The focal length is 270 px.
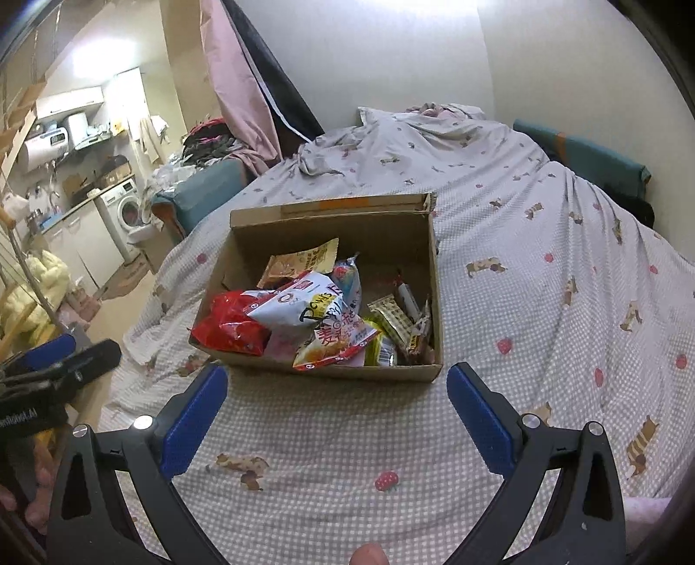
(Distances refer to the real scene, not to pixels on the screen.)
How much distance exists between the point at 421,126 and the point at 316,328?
1284 millimetres

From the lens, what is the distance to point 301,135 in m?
1.22

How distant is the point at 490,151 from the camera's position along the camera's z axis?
2.780 feet

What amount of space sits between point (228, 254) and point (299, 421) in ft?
0.80

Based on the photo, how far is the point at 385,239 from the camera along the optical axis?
1.141 feet

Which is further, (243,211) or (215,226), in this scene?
(215,226)

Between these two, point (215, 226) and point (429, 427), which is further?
point (215, 226)

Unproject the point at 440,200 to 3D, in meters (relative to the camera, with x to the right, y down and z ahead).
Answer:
(0.261, -0.223, 0.612)

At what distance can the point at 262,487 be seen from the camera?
0.684 feet

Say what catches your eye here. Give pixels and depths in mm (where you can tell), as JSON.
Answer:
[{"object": "red bag", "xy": [233, 324], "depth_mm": 269}, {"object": "box", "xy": [431, 278]}, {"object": "white bag", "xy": [300, 304], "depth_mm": 243}, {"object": "orange-red packet", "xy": [335, 343], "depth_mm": 239}]

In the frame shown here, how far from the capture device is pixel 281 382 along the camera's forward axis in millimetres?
313

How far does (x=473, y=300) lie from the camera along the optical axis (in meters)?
0.36

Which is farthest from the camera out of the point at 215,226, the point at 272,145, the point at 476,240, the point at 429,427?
the point at 272,145

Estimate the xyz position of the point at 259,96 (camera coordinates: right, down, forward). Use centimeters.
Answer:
(-39.1, -97.5, 105.9)

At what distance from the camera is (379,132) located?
105.4 centimetres

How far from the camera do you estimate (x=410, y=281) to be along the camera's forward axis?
367 mm

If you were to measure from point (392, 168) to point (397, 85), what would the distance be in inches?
34.92

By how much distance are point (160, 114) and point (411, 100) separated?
2.81 metres
